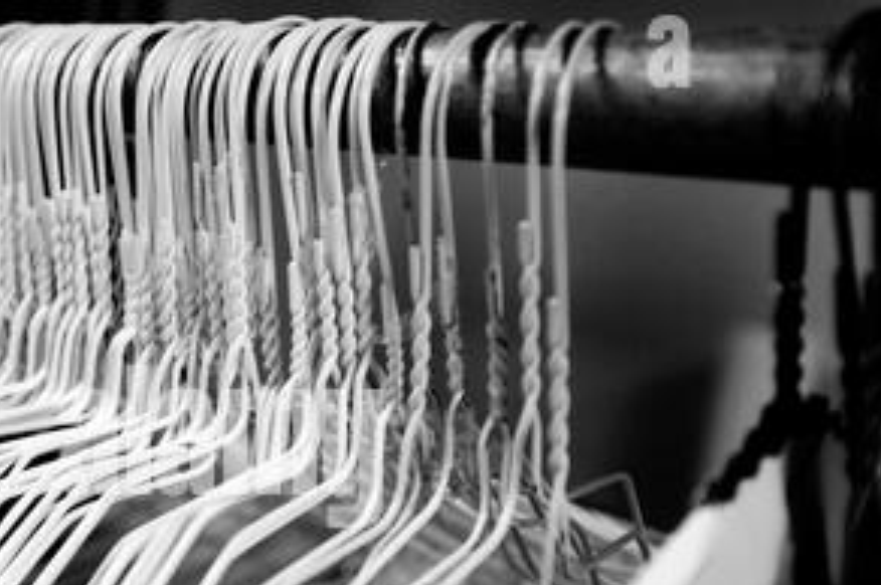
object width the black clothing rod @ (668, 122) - 3.3 cm.
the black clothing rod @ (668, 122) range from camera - 48.6 cm.
